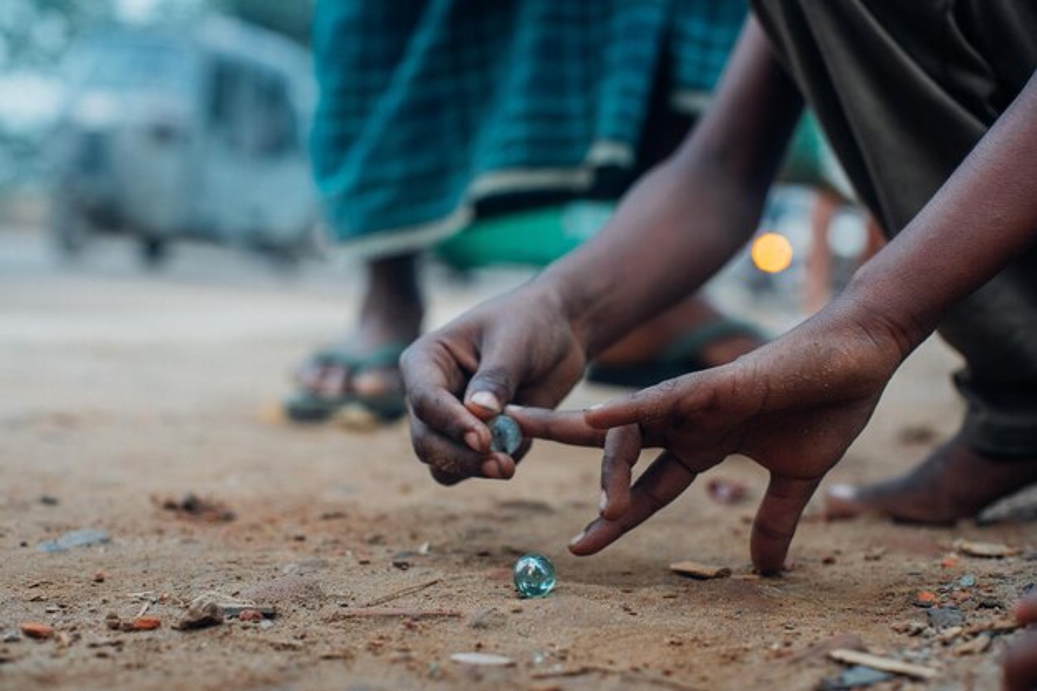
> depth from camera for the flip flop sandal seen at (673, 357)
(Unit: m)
1.761 m
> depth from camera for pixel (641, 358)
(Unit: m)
1.784 m
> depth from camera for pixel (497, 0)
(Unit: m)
1.773 m
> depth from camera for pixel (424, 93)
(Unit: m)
1.790 m
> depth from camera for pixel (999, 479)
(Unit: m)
1.327 m
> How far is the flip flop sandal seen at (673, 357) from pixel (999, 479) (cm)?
48.7 cm
